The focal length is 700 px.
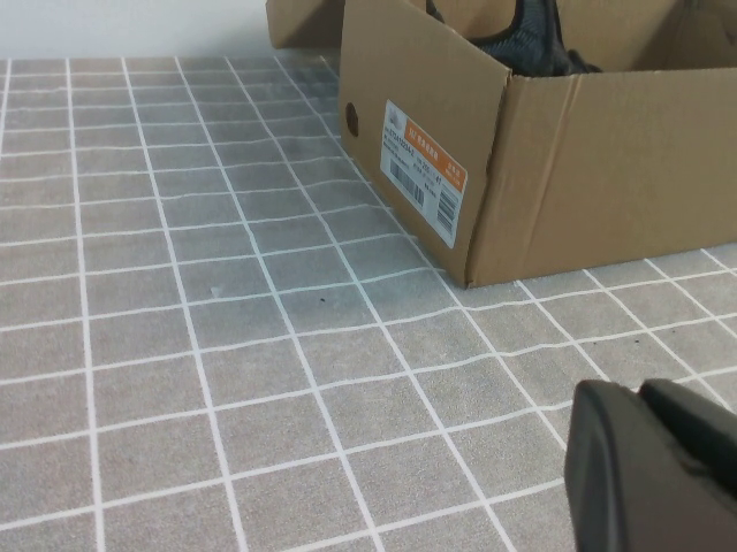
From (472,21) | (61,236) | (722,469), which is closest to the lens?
(722,469)

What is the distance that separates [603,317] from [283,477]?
0.208 m

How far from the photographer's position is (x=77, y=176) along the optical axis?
0.432 meters

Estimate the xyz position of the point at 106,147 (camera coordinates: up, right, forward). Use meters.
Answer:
(0.095, -0.170, 0.464)

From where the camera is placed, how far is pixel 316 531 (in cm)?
25.9

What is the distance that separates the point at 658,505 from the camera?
0.241 ft

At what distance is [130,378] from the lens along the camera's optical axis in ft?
1.009

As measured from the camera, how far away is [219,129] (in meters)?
0.504

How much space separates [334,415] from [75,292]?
0.482 feet

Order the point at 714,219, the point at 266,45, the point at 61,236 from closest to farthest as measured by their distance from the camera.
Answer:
the point at 61,236 < the point at 714,219 < the point at 266,45

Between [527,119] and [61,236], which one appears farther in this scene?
[61,236]

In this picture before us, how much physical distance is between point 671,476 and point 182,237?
0.346 m

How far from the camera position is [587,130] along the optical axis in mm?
358

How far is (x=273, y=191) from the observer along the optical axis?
443mm

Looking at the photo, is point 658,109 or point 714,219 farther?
point 714,219

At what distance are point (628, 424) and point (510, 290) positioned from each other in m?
0.311

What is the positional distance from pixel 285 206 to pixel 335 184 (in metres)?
0.044

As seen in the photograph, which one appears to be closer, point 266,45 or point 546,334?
point 546,334

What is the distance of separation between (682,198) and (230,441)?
0.988 ft

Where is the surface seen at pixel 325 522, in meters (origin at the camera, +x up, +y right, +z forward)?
(-0.087, -0.015, 0.262)

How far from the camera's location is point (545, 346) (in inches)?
14.25

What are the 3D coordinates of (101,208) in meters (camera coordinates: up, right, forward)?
(0.048, -0.152, 0.407)

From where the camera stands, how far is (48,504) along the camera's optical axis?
0.256 meters
